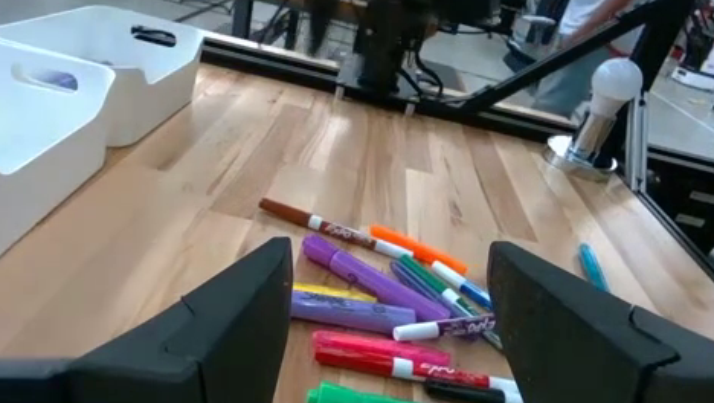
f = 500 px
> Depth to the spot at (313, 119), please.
63.1 cm.
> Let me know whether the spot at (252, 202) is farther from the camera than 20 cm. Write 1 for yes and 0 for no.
1
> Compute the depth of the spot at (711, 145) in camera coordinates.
306.3 cm.
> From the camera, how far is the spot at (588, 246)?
48.0 cm.
